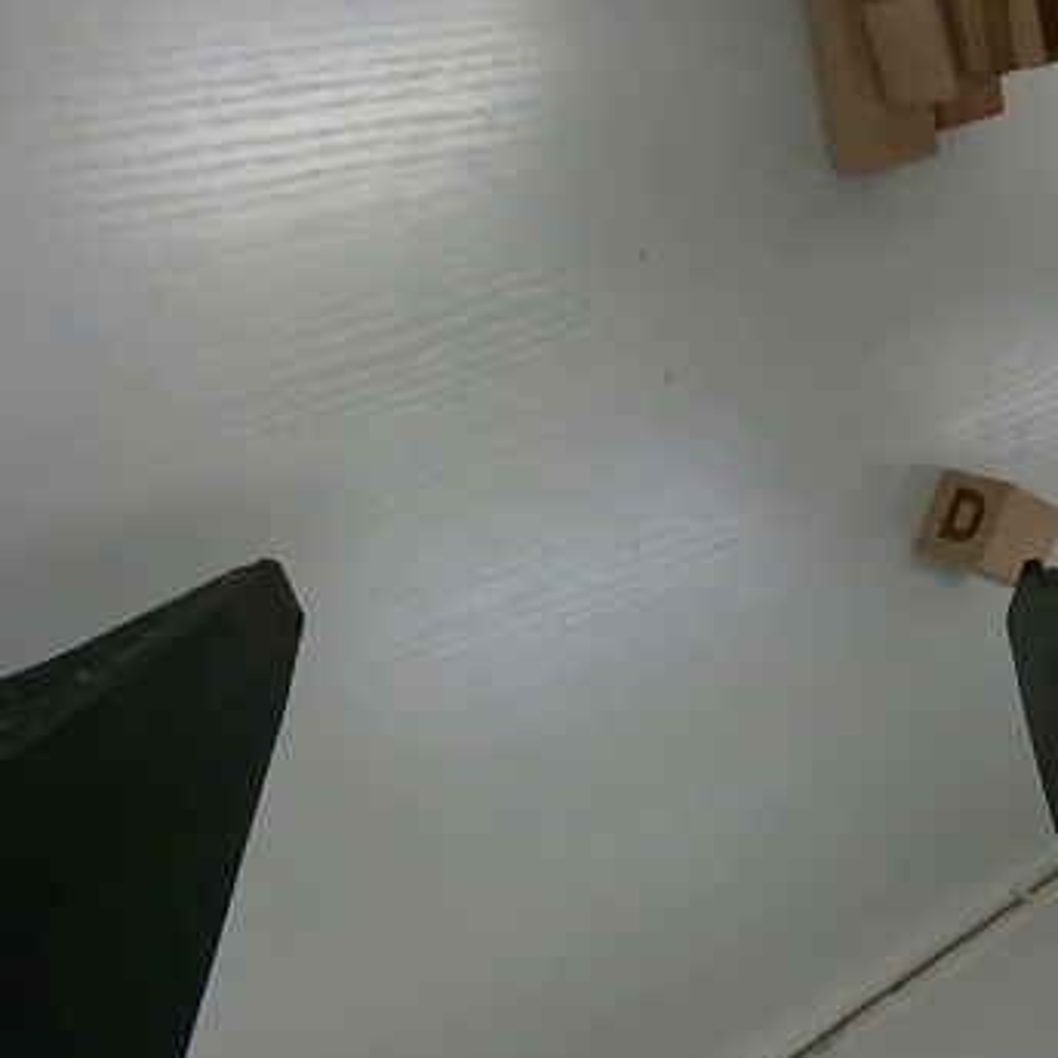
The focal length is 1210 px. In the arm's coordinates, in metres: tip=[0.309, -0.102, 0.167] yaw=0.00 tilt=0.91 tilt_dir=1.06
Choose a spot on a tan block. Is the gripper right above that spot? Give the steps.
Tan block: pixel (985, 524)
Spot straight below the gripper: (305, 454)
Error right in the picture ≈ 0.205 m
Error up in the picture ≈ -0.035 m
Picture right, in the arm's axes = (cos(yaw), sin(yaw)) = (cos(0.00), sin(0.00)) = (1.000, 0.000)
Picture up, in the arm's axes = (-sin(yaw), cos(yaw)) = (0.000, 1.000)
Move = error right * picture right + error up * picture up = 0.205 * (1.000, 0.000) + (-0.035) * (0.000, 1.000) = (0.205, -0.035) m
Target = tip + move = (0.309, -0.102) + (0.205, -0.035) = (0.514, -0.137) m
Distance to move = sqrt(0.205^2 + (-0.035)^2) = 0.208 m
Lined up (within 0.02 m)? 0.208 >= 0.02, so no
